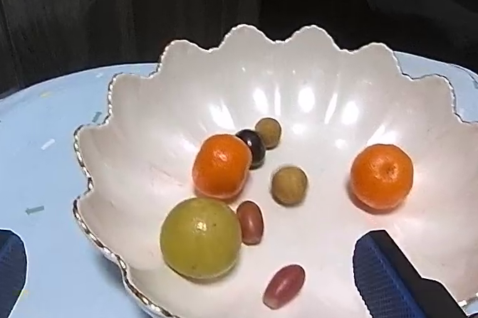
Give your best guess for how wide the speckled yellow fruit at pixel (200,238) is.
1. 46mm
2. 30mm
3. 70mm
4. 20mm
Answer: 1
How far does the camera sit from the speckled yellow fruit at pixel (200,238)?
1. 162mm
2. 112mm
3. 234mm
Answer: 3
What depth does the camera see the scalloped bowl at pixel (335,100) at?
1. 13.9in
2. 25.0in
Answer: 1
